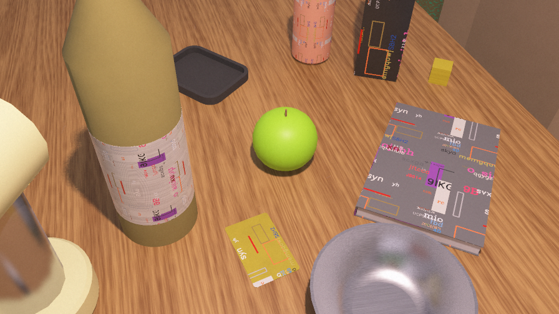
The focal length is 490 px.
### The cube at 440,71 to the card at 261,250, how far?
About 16.2 inches.

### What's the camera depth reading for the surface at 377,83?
About 30.1 inches.

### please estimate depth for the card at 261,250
About 21.3 inches.

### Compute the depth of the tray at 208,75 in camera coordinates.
About 30.2 inches.

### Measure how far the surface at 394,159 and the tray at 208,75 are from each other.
About 12.8 inches.

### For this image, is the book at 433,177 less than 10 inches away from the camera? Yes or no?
No.

